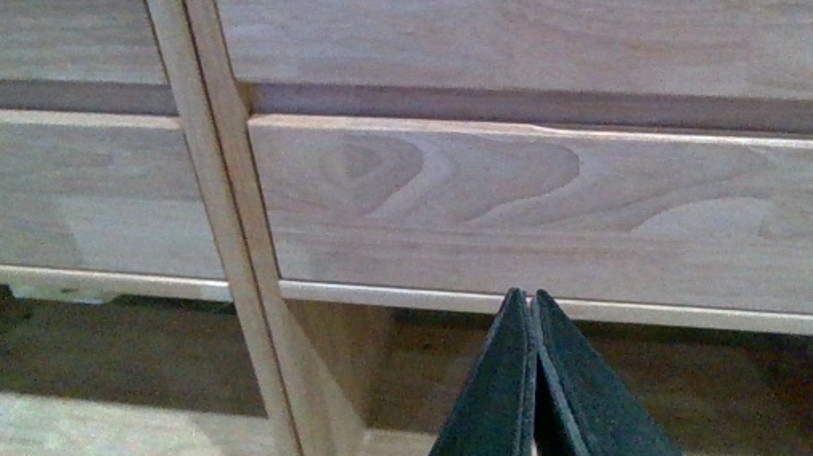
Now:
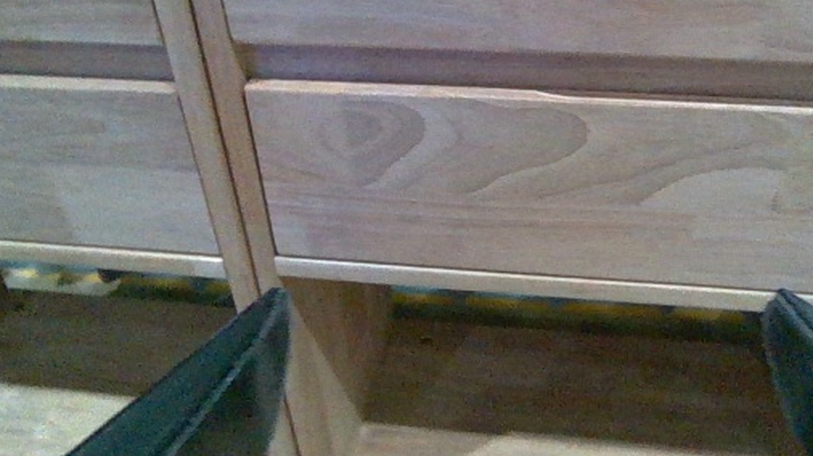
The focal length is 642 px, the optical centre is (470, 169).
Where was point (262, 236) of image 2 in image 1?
[266, 261]
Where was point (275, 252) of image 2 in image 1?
[279, 277]
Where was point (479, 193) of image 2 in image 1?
[476, 221]
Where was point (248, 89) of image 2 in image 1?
[251, 124]
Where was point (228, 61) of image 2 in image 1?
[231, 98]
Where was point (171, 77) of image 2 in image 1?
[175, 113]
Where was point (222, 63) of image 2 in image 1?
[225, 100]
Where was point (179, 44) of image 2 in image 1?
[183, 82]
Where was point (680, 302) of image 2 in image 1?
[672, 322]
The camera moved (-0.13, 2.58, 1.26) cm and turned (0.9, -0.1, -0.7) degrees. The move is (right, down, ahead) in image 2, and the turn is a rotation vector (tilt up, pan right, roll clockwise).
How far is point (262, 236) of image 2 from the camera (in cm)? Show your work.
In image 1: (266, 261)
Lens distortion: small
With the camera's turn undone = (266, 261) rotated by (-0.9, 0.1, 0.7) degrees = (266, 269)
Parallax in y = 269 − 236 = 33 px
Pixels from centre = 269 − 169 = 100 px
Depth = (focal length × move down − pixels from centre × move ahead) / parallax = (642 × 2.58 − 100 × 1.26) / 33 = (1656.36 − 126) / 33 = 1530.36 / 33 = 46.4 cm
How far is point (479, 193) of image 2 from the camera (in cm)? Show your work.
In image 1: (476, 221)
Lens distortion: small
With the camera's turn undone = (476, 221) rotated by (-0.9, 0.1, 0.7) degrees = (476, 231)
Parallax in y = 231 − 193 = 38 px
Pixels from centre = 231 − 169 = 62 px
Depth = (focal length × move down − pixels from centre × move ahead) / parallax = (642 × 2.58 − 62 × 1.26) / 38 = (1656.36 − 78.12) / 38 = 1578.24 / 38 = 41.5 cm
